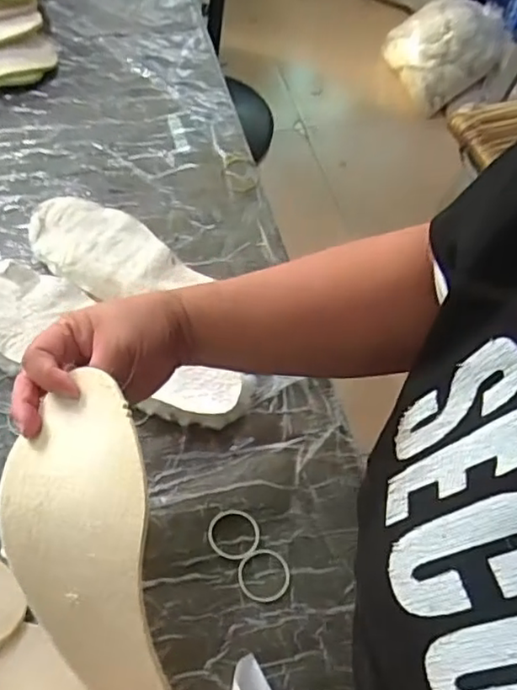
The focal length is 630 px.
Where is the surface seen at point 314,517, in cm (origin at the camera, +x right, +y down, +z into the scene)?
(4.5, 14.9, 53.2)

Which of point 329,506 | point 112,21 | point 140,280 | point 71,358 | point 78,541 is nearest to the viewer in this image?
point 78,541

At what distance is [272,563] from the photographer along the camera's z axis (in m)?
0.507

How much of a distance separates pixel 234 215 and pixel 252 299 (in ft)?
0.926

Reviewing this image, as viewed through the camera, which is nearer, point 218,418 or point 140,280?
point 218,418

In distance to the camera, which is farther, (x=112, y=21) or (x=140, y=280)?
(x=112, y=21)

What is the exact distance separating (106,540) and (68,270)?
0.328 metres

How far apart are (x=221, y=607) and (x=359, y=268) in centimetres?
28.0

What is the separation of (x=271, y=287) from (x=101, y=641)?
0.255m

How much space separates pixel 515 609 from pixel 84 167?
625 mm

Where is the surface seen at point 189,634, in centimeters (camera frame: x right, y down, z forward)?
(-5.5, 23.0, 46.9)

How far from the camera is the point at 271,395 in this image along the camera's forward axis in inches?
22.79

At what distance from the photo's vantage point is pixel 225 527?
0.517 metres

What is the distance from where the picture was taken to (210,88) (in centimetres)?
79.3

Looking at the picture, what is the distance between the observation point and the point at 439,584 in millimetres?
243

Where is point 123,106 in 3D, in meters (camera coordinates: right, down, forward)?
(-0.163, -0.273, 0.751)

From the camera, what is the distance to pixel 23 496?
0.359 meters

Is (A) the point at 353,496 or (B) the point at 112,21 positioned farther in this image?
(B) the point at 112,21

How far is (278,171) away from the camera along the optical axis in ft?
5.966

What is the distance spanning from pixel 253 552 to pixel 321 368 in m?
0.170

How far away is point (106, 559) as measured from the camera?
0.348m

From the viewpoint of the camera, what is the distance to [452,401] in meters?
0.284

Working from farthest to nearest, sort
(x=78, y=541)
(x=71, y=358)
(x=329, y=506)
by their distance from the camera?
(x=329, y=506) → (x=71, y=358) → (x=78, y=541)
